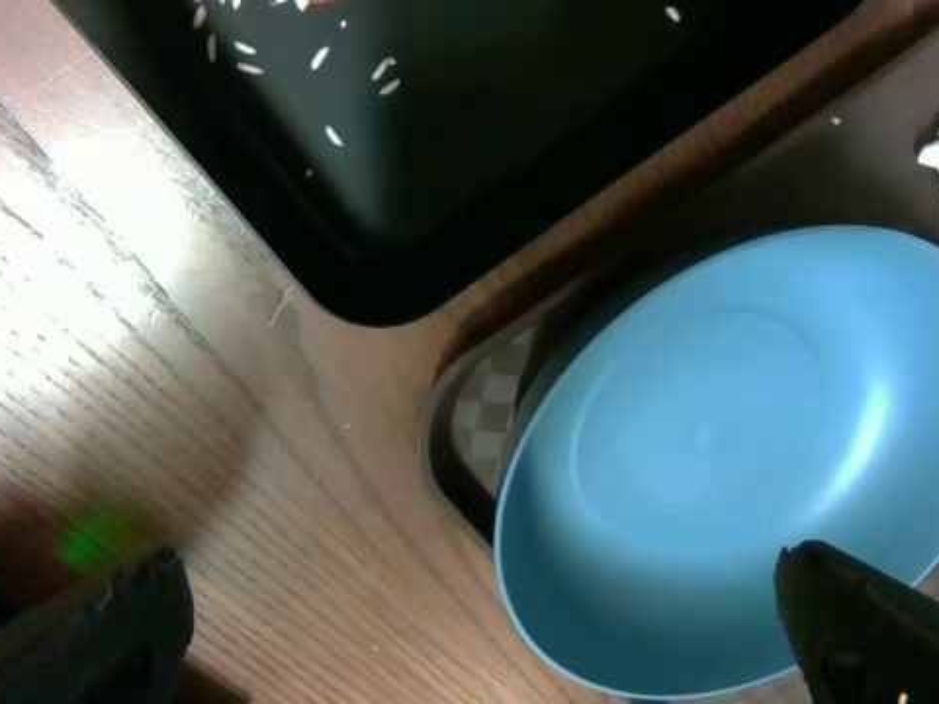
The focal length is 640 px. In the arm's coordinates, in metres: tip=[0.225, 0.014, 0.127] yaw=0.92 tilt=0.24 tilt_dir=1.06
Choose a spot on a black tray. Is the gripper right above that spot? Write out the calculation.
Black tray: at (550, 88)
Going straight down, the gripper lands at: (398, 333)
Offset right in the image: about 0.055 m
Offset up in the image: about 0.065 m
Image right, in the arm's axes = (cos(yaw), sin(yaw)) = (cos(0.92), sin(0.92)) = (0.606, 0.796)
Image up, in the arm's axes = (-sin(yaw), cos(yaw)) = (-0.796, 0.606)
Move = offset right * image right + offset up * image up = 0.055 * (0.606, 0.796) + 0.065 * (-0.796, 0.606) = (-0.018, 0.083) m
New position = tip + move = (0.225, 0.014) + (-0.018, 0.083) = (0.207, 0.097) m
Distance to move = sqrt((-0.018)^2 + 0.083^2) = 0.085 m
Lined up (within 0.02 m)? 0.085 >= 0.02, so no
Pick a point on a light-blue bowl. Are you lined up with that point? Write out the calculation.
Light-blue bowl: at (773, 413)
Going straight down, the gripper lands at: (398, 333)
Offset right in the image: about 0.161 m
Offset up in the image: about -0.062 m
Image right, in the arm's axes = (cos(yaw), sin(yaw)) = (cos(0.92), sin(0.92)) = (0.606, 0.796)
Image up, in the arm's axes = (-sin(yaw), cos(yaw)) = (-0.796, 0.606)
Move = offset right * image right + offset up * image up = 0.161 * (0.606, 0.796) + (-0.062) * (-0.796, 0.606) = (0.147, 0.091) m
New position = tip + move = (0.225, 0.014) + (0.147, 0.091) = (0.372, 0.105) m
Distance to move = sqrt(0.147^2 + 0.091^2) = 0.173 m
Lined up (within 0.02 m)? 0.173 >= 0.02, so no
